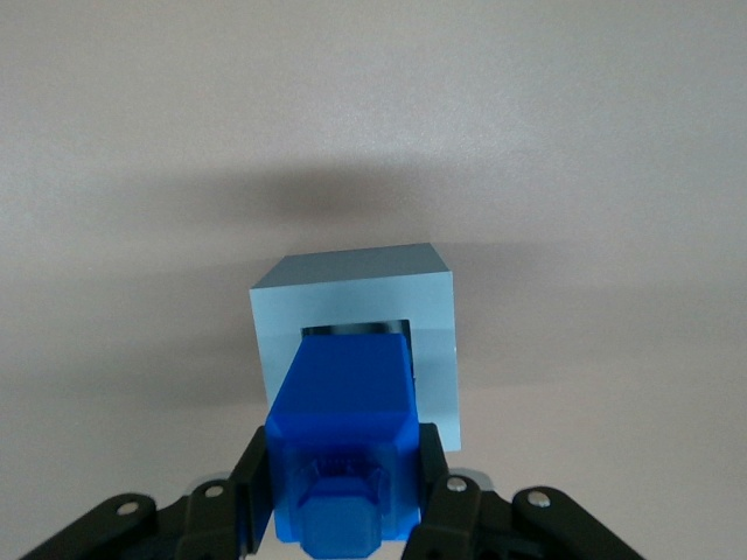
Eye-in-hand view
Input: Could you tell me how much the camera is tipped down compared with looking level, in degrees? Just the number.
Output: 77
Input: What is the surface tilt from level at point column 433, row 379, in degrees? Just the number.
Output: 3
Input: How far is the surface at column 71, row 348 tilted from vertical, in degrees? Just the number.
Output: 90
